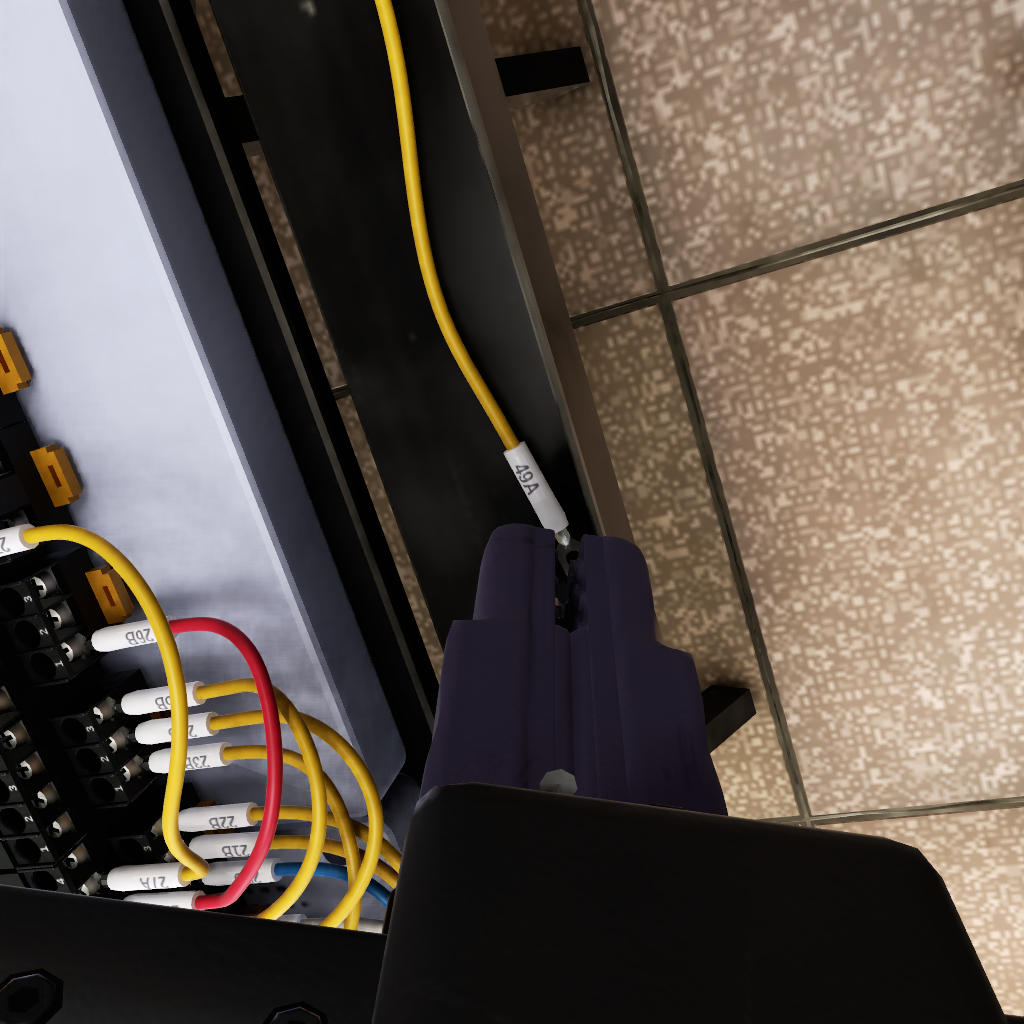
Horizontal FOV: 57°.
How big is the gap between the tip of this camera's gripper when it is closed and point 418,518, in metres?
0.04

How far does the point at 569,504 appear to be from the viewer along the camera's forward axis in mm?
170

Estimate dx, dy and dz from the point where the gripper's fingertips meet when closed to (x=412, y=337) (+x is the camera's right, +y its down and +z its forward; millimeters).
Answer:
(-25, -46, 10)

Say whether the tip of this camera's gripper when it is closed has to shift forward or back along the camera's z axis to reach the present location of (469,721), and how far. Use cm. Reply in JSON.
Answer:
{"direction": "back", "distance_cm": 5.1}

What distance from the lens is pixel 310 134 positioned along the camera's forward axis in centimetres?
16.0

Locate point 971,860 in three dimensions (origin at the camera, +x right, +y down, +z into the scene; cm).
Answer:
(32.9, 24.9, 67.0)

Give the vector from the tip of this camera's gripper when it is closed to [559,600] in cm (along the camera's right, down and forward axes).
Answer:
(0.1, 0.0, 0.0)

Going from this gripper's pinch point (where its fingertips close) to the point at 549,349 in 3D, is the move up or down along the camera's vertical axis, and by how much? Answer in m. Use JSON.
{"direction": "up", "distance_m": 0.043}

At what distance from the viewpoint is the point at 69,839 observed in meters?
0.18

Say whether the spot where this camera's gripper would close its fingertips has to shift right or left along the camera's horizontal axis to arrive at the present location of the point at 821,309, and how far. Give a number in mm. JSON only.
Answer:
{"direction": "right", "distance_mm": 181}

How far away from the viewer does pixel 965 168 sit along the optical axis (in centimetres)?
52.4

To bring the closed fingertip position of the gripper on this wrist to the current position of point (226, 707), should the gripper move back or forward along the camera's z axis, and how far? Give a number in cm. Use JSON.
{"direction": "forward", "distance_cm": 2.8}

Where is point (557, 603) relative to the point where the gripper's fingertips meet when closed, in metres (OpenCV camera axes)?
(0.000, 0.000, 0.000)

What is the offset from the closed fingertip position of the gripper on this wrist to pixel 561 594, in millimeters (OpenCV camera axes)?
(1, -1, 0)

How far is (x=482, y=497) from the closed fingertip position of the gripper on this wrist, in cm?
2.8

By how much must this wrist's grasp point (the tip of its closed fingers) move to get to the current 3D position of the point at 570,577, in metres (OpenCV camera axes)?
(0.003, -0.004, 0.000)

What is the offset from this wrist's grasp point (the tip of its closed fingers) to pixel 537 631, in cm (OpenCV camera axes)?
(-0.4, 0.1, -3.3)
